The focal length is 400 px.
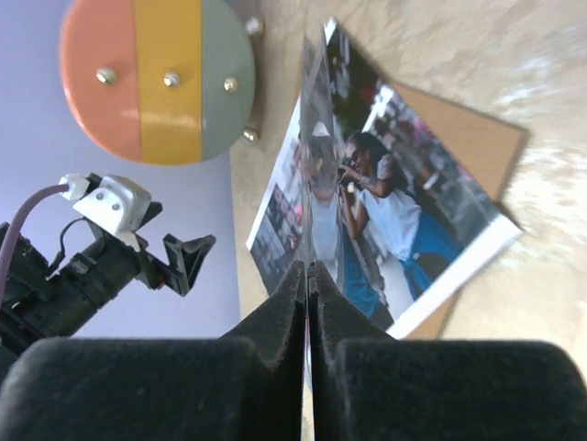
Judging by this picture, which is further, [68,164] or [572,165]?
[68,164]

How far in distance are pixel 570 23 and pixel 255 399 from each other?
11.34 inches

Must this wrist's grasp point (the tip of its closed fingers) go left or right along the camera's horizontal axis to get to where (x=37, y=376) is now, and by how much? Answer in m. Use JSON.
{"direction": "left", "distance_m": 0.026}

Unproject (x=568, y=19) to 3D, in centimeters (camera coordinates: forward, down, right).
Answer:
(23.0, -12.0, 16.4)

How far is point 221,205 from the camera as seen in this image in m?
0.781

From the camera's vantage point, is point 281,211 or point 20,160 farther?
point 20,160

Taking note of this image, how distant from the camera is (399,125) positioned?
353 mm

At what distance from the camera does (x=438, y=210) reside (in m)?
0.326

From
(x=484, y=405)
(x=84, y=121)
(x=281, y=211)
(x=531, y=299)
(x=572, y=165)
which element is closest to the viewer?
(x=484, y=405)

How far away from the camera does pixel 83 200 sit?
37.7 cm

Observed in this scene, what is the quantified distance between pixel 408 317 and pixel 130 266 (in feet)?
0.951

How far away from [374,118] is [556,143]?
0.171 metres

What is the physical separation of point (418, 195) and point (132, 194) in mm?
257

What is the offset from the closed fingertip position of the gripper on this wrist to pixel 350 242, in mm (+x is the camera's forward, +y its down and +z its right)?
(289, 6, 58)

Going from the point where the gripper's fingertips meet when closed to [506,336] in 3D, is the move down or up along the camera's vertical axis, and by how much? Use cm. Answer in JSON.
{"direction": "down", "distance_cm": 6.9}

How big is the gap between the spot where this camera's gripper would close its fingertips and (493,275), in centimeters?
20.4

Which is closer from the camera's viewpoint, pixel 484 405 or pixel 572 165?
pixel 484 405

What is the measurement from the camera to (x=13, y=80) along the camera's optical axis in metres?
0.610

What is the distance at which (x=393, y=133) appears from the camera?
0.361 m

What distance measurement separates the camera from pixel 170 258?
43.9cm

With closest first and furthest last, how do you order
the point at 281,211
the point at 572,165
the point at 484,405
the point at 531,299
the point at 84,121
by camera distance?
the point at 484,405
the point at 572,165
the point at 531,299
the point at 84,121
the point at 281,211

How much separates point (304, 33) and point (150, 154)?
0.821 feet

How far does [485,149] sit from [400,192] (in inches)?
3.70

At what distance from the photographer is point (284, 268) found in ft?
1.910

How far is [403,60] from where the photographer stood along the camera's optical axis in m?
0.349

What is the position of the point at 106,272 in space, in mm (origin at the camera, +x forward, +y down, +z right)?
(412, 53, -190)

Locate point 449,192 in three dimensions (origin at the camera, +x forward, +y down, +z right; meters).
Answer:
(0.314, -0.022, 0.125)
